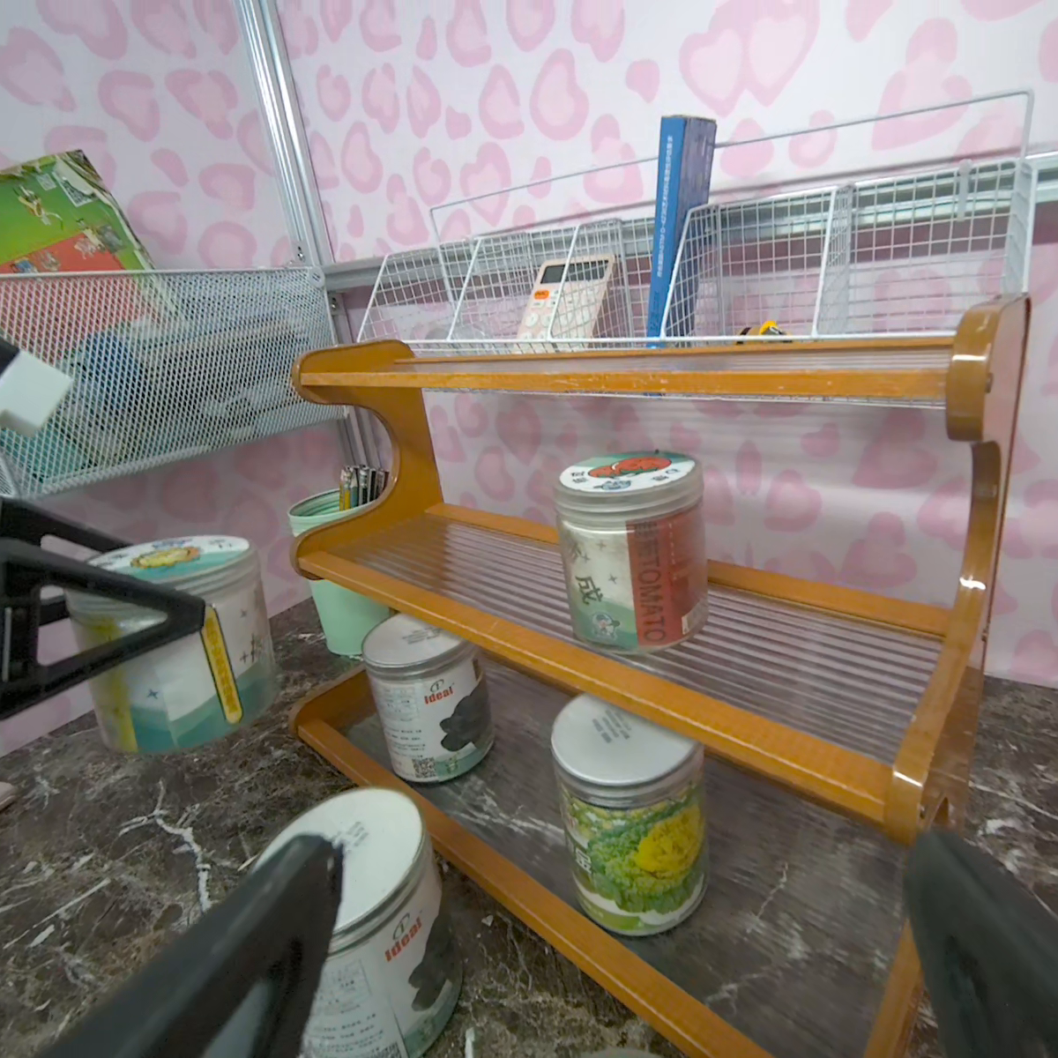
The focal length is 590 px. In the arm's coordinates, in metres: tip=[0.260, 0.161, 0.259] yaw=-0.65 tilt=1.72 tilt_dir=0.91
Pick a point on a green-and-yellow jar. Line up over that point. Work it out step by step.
Green-and-yellow jar: at (631, 815)
Where the gripper would land: below the image
Offset right in the image ~ -0.008 m
Offset up in the image ~ 0.171 m
Image right, in the arm's axes = (cos(yaw), sin(yaw)) = (cos(-0.65), sin(-0.65)) = (0.796, -0.605)
Image up, in the arm's axes = (-sin(yaw), cos(yaw)) = (0.605, 0.796)
Move = offset right * image right + offset up * image up = -0.008 * (0.796, -0.605) + 0.171 * (0.605, 0.796) = (0.097, 0.141) m
New position = tip + move = (0.260, 0.161) + (0.097, 0.141) = (0.357, 0.302) m
Distance to move = sqrt(0.097**2 + 0.141**2) = 0.171 m
Lined up already (within 0.02 m)? 0.171 >= 0.02, so no
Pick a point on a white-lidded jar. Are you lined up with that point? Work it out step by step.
White-lidded jar: at (426, 696)
Where the gripper would land: below the image
Offset right in the image ~ -0.155 m
Offset up in the image ~ 0.298 m
Image right, in the arm's axes = (cos(yaw), sin(yaw)) = (cos(-0.65), sin(-0.65)) = (0.796, -0.605)
Image up, in the arm's axes = (-sin(yaw), cos(yaw)) = (0.605, 0.796)
Move = offset right * image right + offset up * image up = -0.155 * (0.796, -0.605) + 0.298 * (0.605, 0.796) = (0.057, 0.331) m
New position = tip + move = (0.260, 0.161) + (0.057, 0.331) = (0.317, 0.492) m
Distance to move = sqrt(0.057**2 + 0.331**2) = 0.336 m
Lined up (within 0.02 m)? 0.336 >= 0.02, so no
